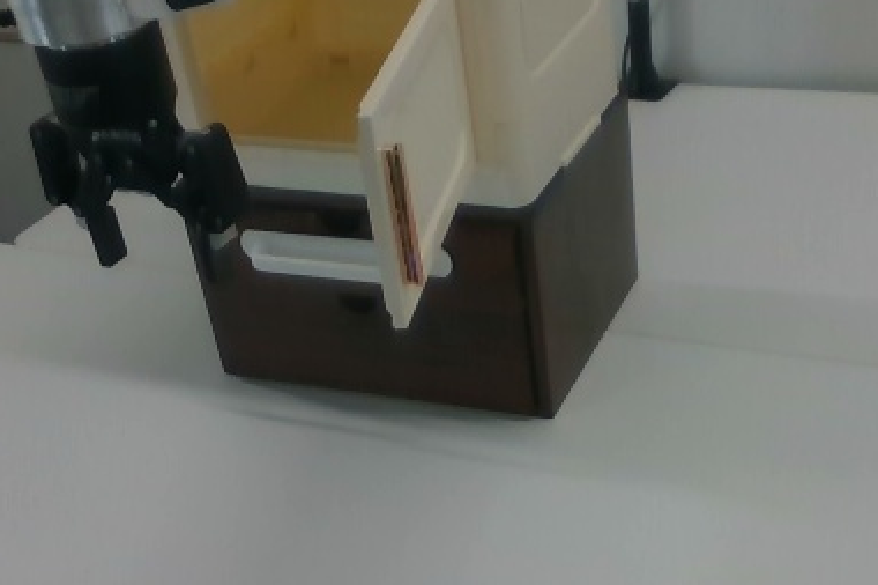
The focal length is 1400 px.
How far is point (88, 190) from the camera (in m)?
0.902
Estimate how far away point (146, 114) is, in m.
0.844
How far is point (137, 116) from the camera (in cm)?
84.1
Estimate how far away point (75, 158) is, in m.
0.927
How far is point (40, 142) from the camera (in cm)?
90.6
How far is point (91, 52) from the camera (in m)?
0.839
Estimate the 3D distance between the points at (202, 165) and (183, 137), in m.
0.022
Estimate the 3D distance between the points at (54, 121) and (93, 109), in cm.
8.6
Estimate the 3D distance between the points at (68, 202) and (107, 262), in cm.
4.7
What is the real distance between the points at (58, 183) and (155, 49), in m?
0.132
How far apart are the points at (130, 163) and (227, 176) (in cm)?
6.1
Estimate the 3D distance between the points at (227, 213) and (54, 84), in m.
0.127
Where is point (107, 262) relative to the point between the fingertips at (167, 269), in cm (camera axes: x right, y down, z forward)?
-4.3, -0.6, 1.2
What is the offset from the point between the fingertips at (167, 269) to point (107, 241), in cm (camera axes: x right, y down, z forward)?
-4.2, -1.9, 0.9
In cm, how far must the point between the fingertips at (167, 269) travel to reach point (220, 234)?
6.4
